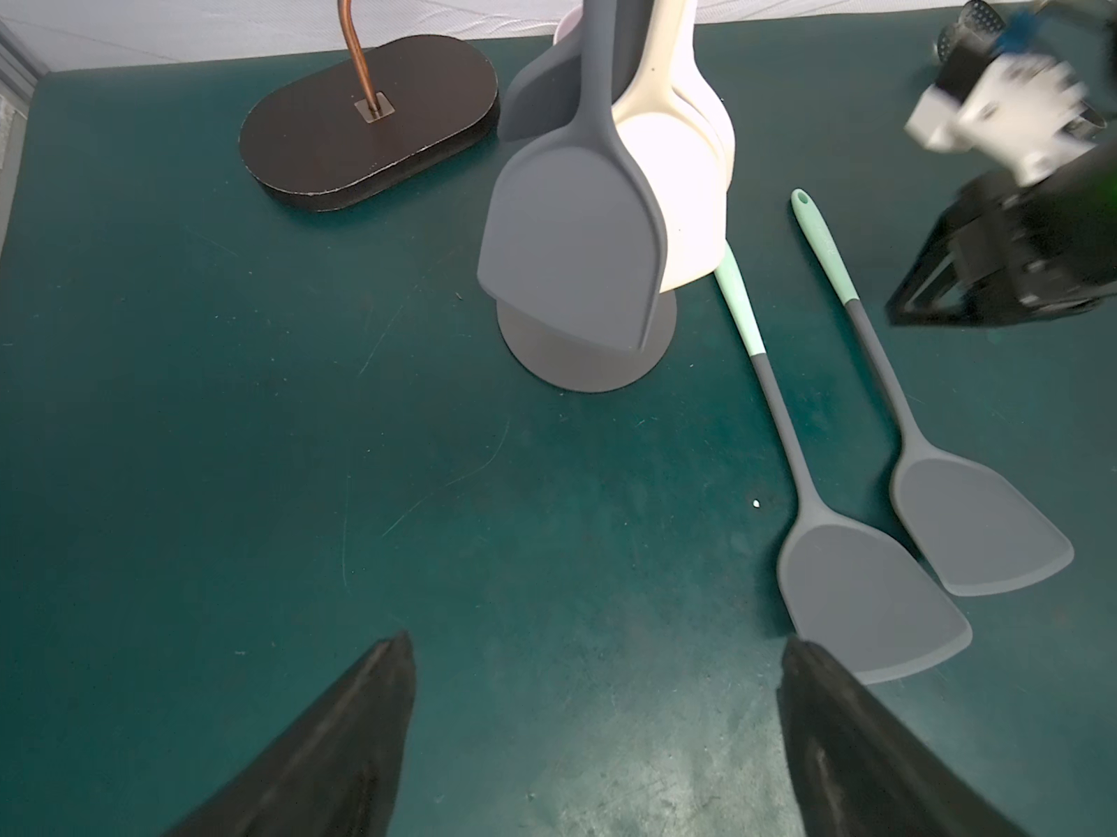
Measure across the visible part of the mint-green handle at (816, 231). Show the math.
Actual span ≈ 10.9 cm
Edges: (795, 189), (850, 300)
Span in pixels = √((850 - 795)² + (300 - 189)²) = 124 px
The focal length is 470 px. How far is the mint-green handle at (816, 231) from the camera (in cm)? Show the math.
Depth = focal length × actual span / span in pixels = 470 × 10.9 / 124 = 41.3 cm
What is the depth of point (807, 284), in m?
0.385
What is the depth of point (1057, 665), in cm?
29.8
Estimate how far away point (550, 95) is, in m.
0.195
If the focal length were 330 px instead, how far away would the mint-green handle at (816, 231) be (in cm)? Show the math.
Depth = focal length × actual span / span in pixels = 330 × 10.9 / 124 = 29.0 cm
